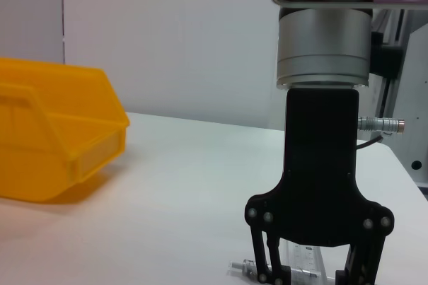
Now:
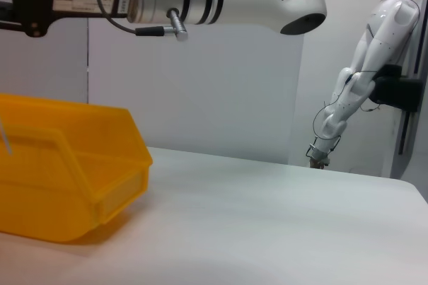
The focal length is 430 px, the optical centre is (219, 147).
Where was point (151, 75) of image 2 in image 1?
[129, 38]
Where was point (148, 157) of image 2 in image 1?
[125, 118]
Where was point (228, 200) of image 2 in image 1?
[206, 162]
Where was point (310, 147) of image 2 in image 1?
hidden
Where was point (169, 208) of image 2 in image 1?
[147, 169]
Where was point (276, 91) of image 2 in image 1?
[255, 55]
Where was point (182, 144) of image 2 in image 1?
[162, 109]
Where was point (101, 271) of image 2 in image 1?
[78, 228]
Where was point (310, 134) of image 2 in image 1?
hidden
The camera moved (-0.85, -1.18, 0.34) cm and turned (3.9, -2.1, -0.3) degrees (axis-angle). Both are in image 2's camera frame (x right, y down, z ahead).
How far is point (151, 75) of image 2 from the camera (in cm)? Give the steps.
In image 1: (129, 38)
Lens distortion: small
Corrected for the turn = (129, 38) rotated by (-3.9, 2.1, 0.3) degrees = (147, 69)
Disparity in y = 69 - 75 = -6 px, too small to triangulate
Depth by eye: about 82.3 cm
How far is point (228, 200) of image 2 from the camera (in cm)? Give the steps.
In image 1: (206, 162)
Lens distortion: small
Corrected for the turn = (206, 162) rotated by (-3.9, 2.1, 0.3) degrees = (222, 191)
Disparity in y = 191 - 200 = -9 px, too small to triangulate
Depth by eye: about 58.6 cm
